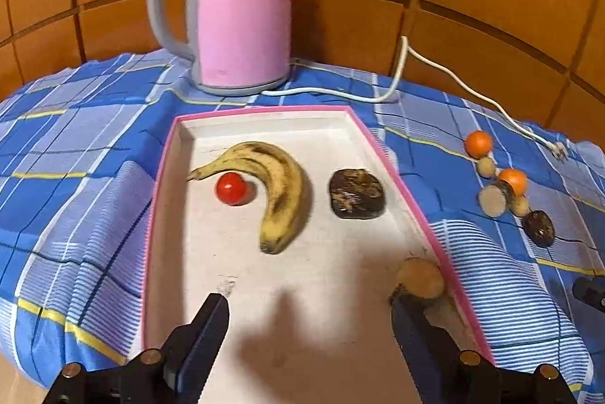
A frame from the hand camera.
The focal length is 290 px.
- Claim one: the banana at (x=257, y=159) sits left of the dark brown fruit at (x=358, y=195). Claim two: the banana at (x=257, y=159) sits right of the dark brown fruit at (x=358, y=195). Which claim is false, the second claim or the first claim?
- The second claim.
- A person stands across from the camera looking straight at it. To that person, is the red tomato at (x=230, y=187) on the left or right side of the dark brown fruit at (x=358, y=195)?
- Right.
